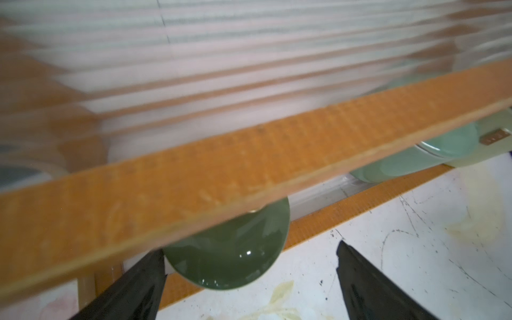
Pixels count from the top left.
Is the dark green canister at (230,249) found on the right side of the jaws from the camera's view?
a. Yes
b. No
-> b
